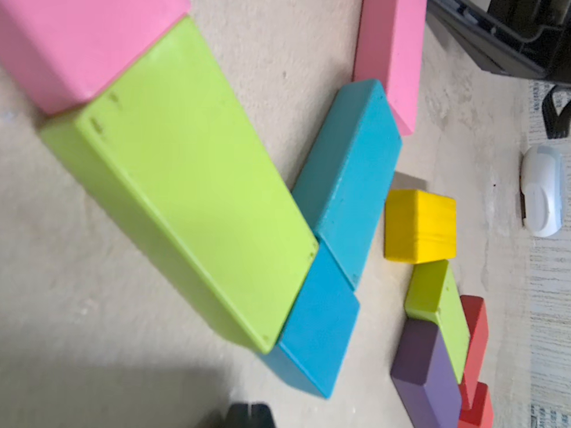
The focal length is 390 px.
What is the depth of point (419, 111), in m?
0.20
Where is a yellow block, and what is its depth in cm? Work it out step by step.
Position in the image: (420, 215)
Edge pixels: (420, 191), (420, 262)
Span in the image = 262 − 191 = 71 px
Real span ≈ 2.8 cm
Depth = focal length × real span ÷ span in the image = 390 × 2.8 ÷ 71 = 15.4 cm
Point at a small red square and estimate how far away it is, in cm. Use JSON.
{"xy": [474, 427], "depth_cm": 23.6}
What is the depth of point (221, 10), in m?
0.09
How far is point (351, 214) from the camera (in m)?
0.10
